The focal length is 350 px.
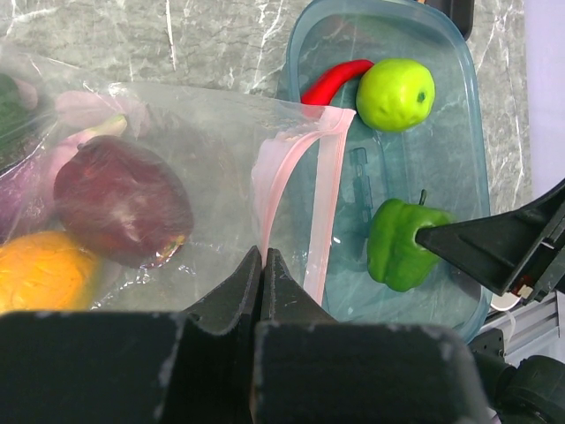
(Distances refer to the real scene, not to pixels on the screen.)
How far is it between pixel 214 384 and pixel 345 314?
14.29 inches

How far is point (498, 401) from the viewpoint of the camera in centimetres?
40.6

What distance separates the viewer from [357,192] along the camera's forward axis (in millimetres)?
402

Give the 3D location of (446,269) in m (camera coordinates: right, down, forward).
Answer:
(0.232, 0.078, 0.482)

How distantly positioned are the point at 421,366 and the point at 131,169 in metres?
0.26

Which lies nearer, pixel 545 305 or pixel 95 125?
pixel 95 125

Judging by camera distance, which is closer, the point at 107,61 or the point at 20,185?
the point at 20,185

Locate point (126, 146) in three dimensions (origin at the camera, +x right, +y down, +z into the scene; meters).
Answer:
(-0.122, -0.054, 0.271)

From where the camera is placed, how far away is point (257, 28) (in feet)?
1.11

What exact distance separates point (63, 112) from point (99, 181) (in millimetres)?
67

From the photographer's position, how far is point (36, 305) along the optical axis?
0.20 m

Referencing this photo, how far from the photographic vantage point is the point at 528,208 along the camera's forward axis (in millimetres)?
255

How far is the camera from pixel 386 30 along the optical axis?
16.59 inches

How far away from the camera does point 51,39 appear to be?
0.844 ft

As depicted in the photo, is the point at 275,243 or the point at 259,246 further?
the point at 275,243

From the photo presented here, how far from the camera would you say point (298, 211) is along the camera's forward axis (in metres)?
0.36

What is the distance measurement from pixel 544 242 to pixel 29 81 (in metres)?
0.39
